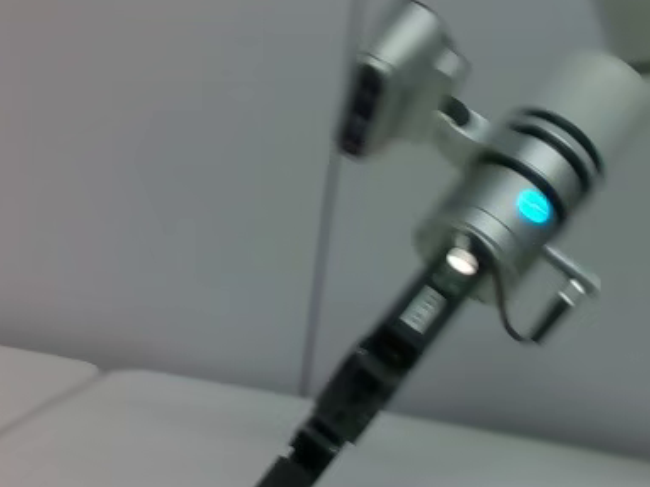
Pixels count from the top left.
Tell me the distance from the camera to point <291, 83>. Report lengths in millimetres.
Estimated at 802 mm.

How far into the scene is point <24, 413>, counting from the camera? Report lengths in millimetres.
Maybe 735 mm.

What is the true 3D distance from point <155, 221> to point <212, 425>? Report lengths in millimetres.
Estimated: 185 mm.

Report the depth value at point <323, 92>. Report lengths in millimetres.
It's about 797 mm away.

Need depth of point <100, 379> from the camera. Report lengths in millimetres.
826 mm from the camera.

Is point <212, 425> out past 2000 mm from the camera? Yes or no?
No.

the depth at point <274, 126>? Report lengths in millimetres.
I'd estimate 811 mm.

How far from point <24, 413> is point <100, 379>? Report lengths in millimetres.
I get 97 mm.

